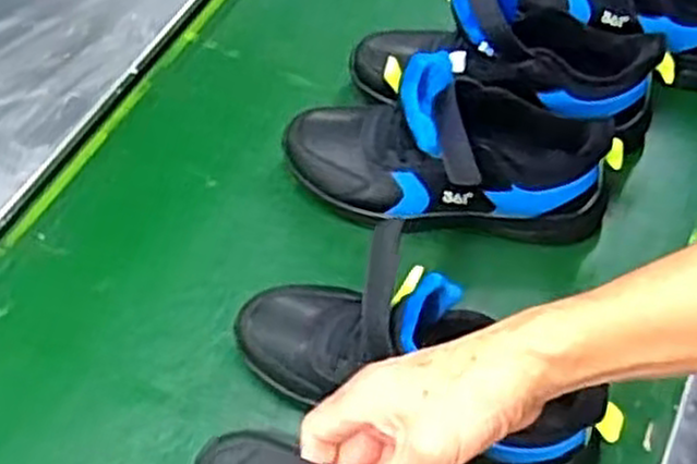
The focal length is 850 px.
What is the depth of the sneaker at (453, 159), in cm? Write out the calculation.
Edges: (288, 123), (623, 163)
True size across the line of sight ≈ 28.7 cm
Apparent size = sqrt((623 - 288)^2 + (163 - 123)^2) = 337 px
Distance = focal length * true size / apparent size = 850 * 28.7 / 337 = 72.4 cm
